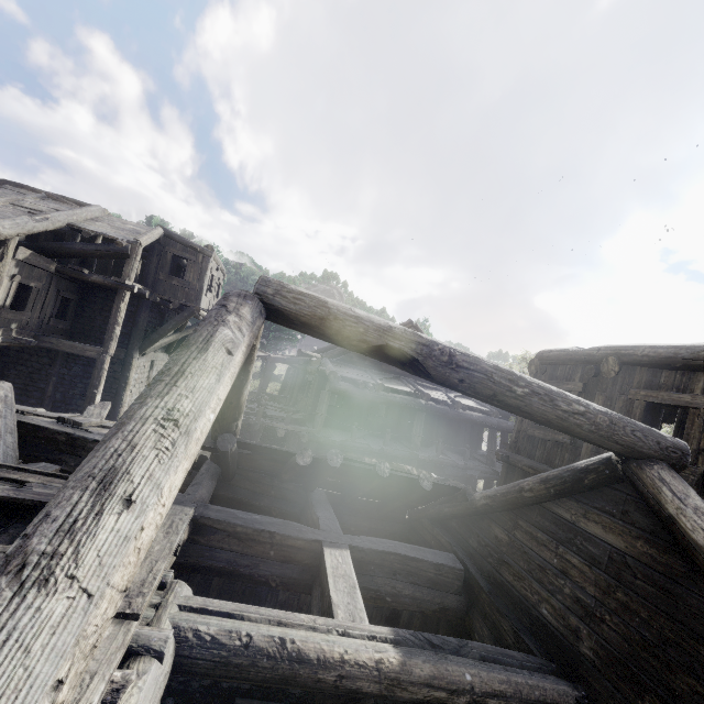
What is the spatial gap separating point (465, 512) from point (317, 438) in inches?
338

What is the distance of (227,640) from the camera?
10.0 ft

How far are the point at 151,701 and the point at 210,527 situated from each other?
2621 millimetres

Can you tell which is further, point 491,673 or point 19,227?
point 19,227

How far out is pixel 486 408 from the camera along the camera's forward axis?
17.8 meters

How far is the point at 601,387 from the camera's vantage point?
24.7ft

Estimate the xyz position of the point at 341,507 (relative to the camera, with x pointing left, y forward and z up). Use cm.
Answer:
(23, 778, -344)

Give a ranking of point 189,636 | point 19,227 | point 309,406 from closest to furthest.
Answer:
point 189,636 < point 19,227 < point 309,406

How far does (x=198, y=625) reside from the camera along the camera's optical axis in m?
3.09

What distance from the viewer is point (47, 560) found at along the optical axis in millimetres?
1222

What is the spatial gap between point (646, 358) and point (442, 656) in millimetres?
6416

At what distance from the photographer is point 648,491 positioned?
3684mm

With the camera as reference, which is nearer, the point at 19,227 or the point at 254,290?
the point at 254,290

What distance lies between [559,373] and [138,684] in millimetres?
9261

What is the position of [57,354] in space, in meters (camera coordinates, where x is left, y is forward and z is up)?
(12.42, 14.86, -0.12)

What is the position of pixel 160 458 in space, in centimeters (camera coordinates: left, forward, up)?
(94, 173, -52)

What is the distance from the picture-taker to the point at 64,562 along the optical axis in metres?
1.23

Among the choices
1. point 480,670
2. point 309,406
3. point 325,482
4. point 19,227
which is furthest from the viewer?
point 309,406

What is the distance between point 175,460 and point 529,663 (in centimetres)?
454

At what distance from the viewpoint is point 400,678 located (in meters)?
3.24

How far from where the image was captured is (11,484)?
3764 millimetres

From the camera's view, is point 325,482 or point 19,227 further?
point 19,227

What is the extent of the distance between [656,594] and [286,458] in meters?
4.96
